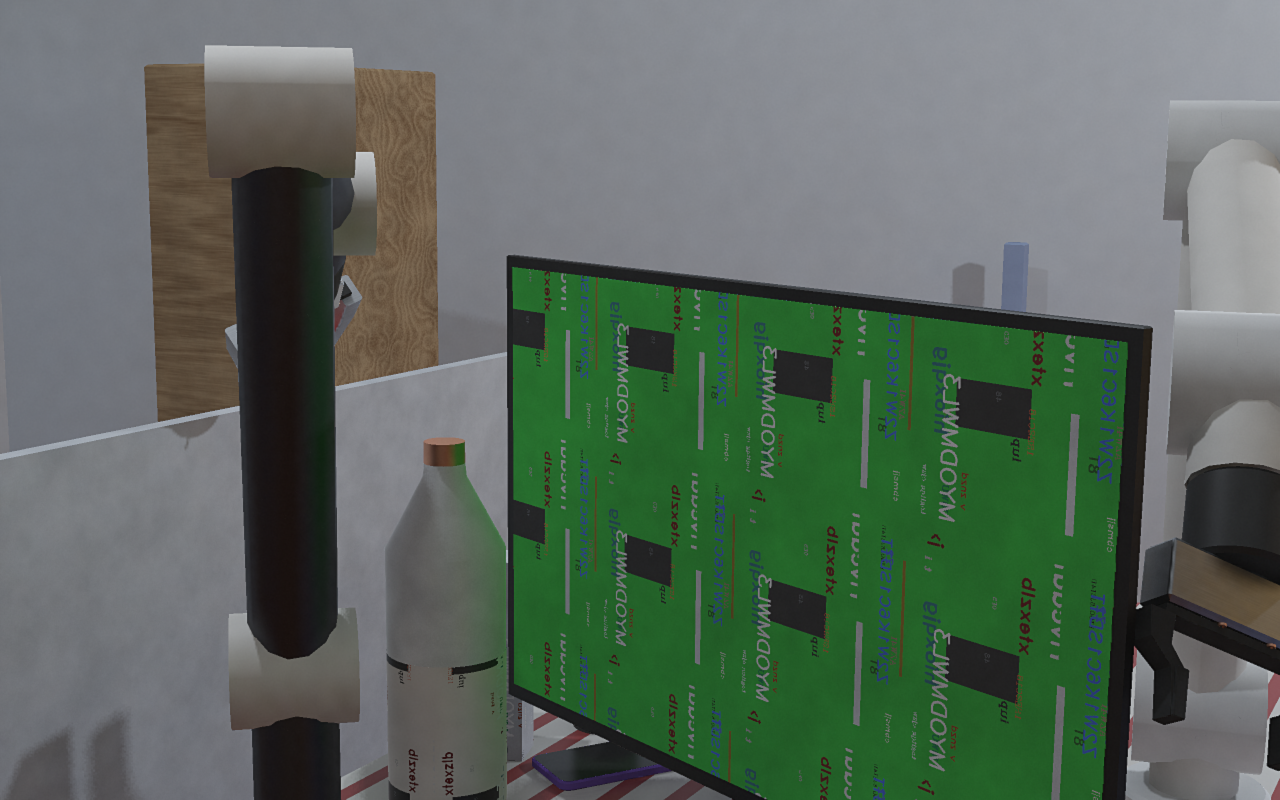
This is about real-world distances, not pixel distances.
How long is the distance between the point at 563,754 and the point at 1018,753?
0.55 m

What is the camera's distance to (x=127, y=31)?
3858 mm

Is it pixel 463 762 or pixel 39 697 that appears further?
pixel 39 697

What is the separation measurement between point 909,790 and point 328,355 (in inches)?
18.04

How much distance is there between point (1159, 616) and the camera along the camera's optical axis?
2.921 ft

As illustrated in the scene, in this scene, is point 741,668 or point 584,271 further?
point 584,271

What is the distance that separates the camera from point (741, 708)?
3.733 ft

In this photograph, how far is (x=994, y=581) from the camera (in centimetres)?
95.4

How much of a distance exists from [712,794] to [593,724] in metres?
0.14

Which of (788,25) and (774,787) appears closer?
(774,787)

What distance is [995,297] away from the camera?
3.57 m

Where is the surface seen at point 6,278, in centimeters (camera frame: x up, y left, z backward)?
(29.3, 152.9, -401.7)

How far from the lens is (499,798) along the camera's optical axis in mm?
1229

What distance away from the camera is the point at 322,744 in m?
1.16

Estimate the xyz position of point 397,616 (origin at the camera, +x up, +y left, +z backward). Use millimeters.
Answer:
(-155, 174, -1193)

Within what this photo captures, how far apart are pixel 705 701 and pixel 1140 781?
0.38m

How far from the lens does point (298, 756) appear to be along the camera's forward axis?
45.48 inches
